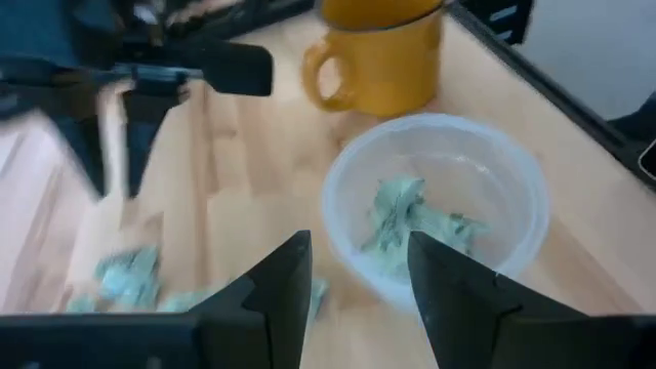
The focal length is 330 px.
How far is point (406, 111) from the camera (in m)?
0.312
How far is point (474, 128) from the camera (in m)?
0.179
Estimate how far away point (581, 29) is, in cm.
151.5
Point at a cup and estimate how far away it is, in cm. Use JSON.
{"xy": [381, 40], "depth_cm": 25.1}
